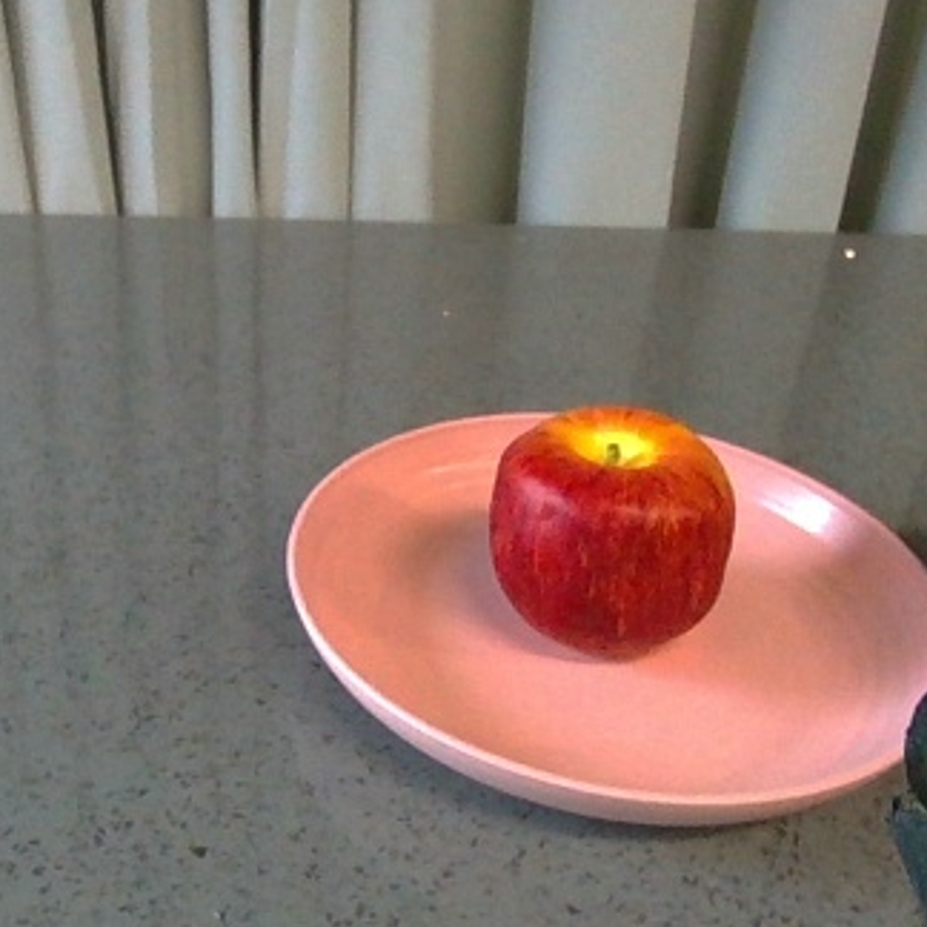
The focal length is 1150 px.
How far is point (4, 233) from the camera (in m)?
0.700
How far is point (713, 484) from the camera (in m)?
0.319
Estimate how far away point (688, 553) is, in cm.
31.3
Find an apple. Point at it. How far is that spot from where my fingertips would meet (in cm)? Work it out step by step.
Where the fingertips would meet: at (406, 712), depth ≈ 10.2 cm
Apple: at (616, 530), depth ≈ 31.0 cm
Forward = object depth - fingertip depth = 31.0 - 10.2 = 20.8 cm
Right of the fingertips ≈ 7.6 cm
Down from the fingertips ≈ -0.5 cm
Distance = √(forward² + right² + down²) = √(20.8² + 7.6² + (-0.5)²) = 22.2 cm
